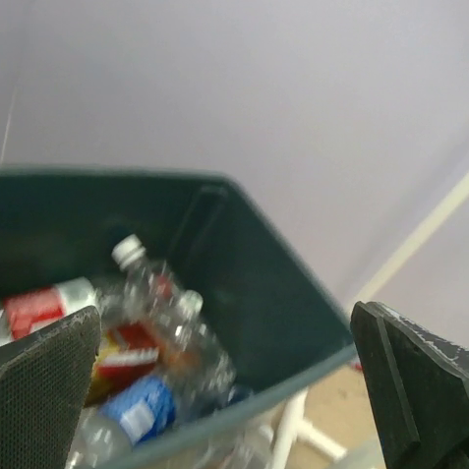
Query: Which way in the image should the red label located at (x=34, y=307) be dragged so it ends up nearer the white cap located at (x=127, y=251), left or right?
(A) right (B) left
Result: A
Query: If the red label located at (x=34, y=307) and the white cap located at (x=127, y=251) traded places in a tray, with the white cap located at (x=127, y=251) moving to where the red label located at (x=34, y=307) is, which way in the image would the white cap located at (x=127, y=251) move, right or left?
(A) right (B) left
Result: B
Query: After spinning the image a half circle, would the bin located at (x=26, y=221) lie left or right of centre?
(A) left (B) right
Result: B
